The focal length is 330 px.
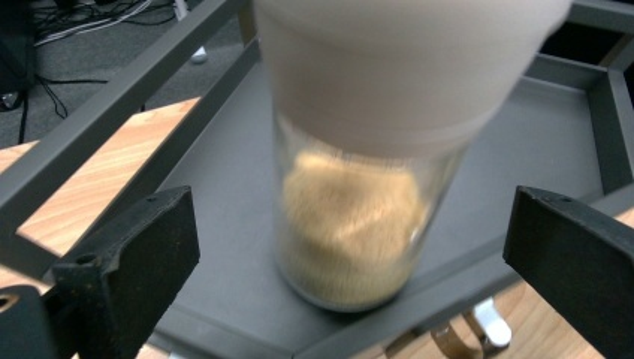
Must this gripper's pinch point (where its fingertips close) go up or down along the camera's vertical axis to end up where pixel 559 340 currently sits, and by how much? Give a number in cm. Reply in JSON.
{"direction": "down", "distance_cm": 13.0}

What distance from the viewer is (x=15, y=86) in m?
1.448

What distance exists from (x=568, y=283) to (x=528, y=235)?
0.050ft

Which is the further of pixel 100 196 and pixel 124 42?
pixel 124 42

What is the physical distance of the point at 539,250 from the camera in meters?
0.084

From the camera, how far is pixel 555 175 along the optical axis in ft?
1.017

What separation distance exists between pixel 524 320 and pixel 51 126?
1.763m

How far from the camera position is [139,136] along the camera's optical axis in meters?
0.410

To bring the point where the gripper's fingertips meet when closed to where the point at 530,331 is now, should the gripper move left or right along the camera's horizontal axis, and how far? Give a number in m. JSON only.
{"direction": "right", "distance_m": 0.174}

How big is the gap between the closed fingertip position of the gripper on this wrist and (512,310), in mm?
264

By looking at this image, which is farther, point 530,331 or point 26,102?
point 26,102

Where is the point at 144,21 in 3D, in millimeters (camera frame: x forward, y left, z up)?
(1875, 1007, 921)

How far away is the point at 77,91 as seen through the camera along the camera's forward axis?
4.965ft

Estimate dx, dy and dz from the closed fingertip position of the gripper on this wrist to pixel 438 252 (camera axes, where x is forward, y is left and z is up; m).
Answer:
(0.147, -0.088, -0.051)

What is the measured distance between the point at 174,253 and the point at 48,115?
1788 millimetres

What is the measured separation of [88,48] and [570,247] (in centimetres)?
219.0

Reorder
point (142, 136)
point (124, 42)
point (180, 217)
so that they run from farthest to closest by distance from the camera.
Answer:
1. point (124, 42)
2. point (142, 136)
3. point (180, 217)

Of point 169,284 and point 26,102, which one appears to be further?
point 26,102

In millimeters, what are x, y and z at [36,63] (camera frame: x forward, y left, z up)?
(1623, 1413, 586)

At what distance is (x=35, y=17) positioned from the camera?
1811 mm

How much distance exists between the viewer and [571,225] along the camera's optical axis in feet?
0.241

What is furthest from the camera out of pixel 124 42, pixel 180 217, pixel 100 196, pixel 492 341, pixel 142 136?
pixel 124 42

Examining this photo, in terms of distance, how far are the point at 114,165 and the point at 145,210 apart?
0.363m

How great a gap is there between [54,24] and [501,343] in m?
2.426

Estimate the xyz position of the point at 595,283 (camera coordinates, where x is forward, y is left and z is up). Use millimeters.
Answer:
(69, -59, -22)

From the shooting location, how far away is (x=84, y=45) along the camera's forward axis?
67.87 inches

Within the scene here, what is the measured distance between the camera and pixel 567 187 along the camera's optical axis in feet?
0.992
